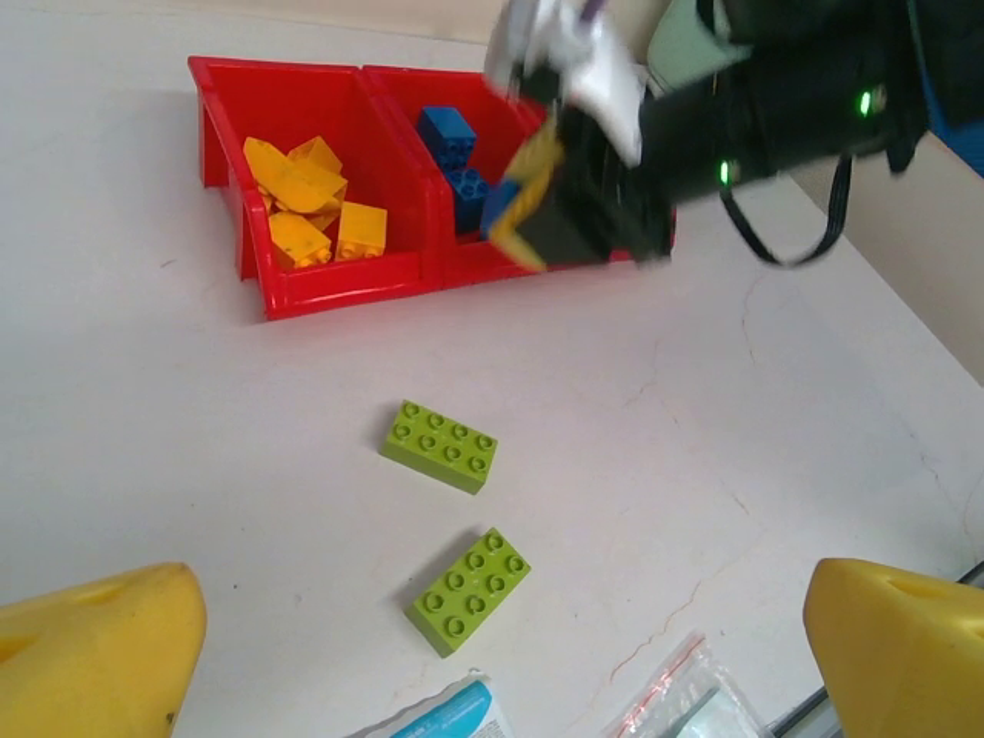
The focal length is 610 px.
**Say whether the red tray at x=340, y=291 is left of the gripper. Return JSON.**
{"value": true}

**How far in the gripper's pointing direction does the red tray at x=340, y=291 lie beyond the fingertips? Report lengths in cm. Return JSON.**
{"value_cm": 29.2}

